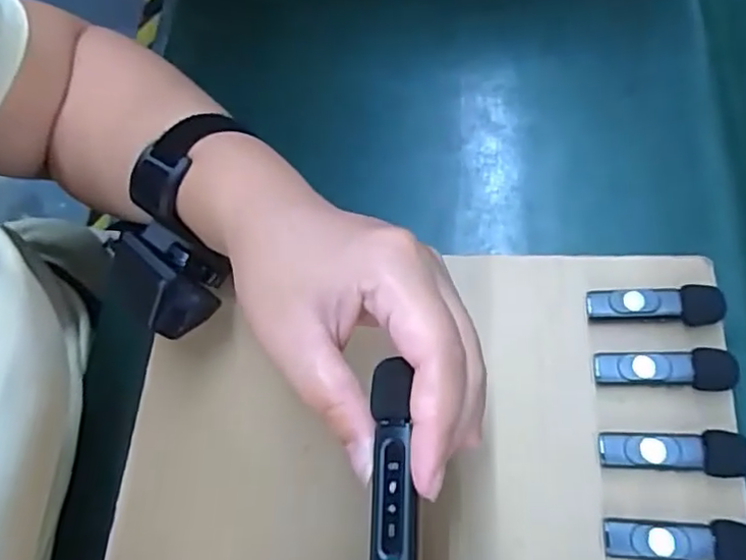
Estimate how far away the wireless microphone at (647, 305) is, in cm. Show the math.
Edges: (586, 305), (726, 305)
True size across the line of sight ≈ 7.0 cm
Size in the image = 726 - 586 = 140 px
Focal length ≈ 620 px
Distance from the camera = focal length · true size / size in the image = 620 · 7.0 / 140 = 31.0 cm
